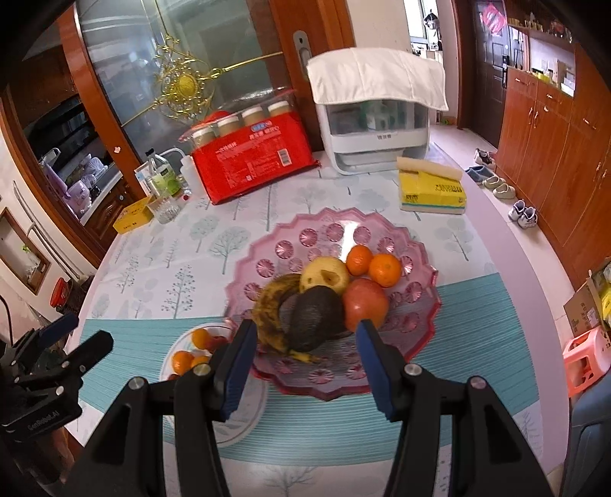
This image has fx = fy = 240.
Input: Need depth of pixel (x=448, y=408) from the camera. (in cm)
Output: about 6.0 cm
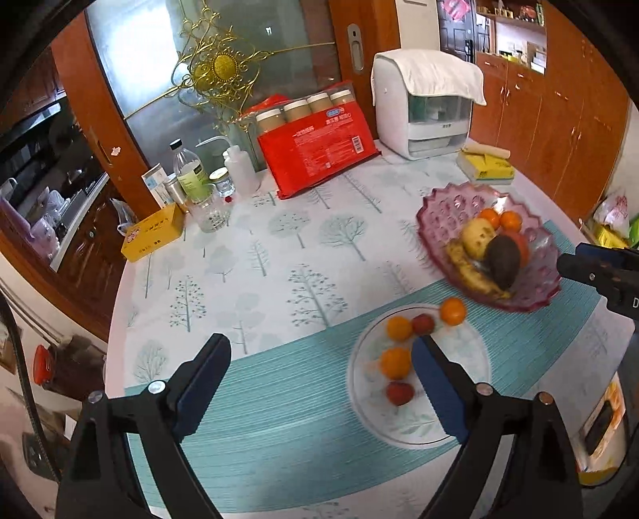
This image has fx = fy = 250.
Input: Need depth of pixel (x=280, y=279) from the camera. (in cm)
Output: about 41.0 cm
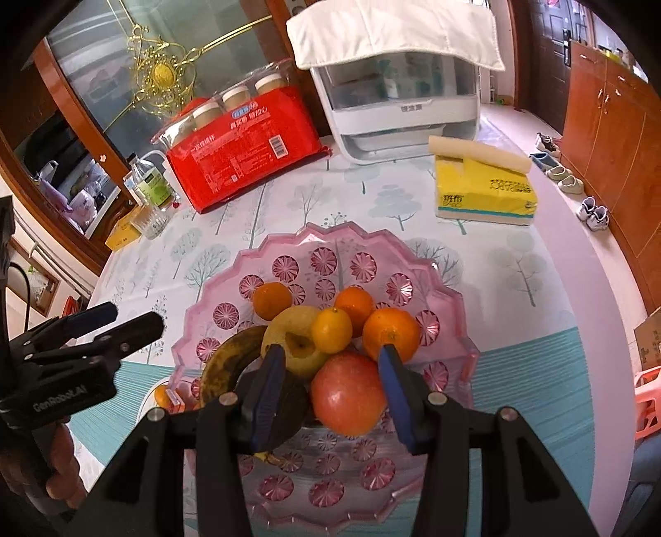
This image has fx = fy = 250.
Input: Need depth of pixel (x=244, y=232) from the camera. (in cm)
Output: about 39.5 cm
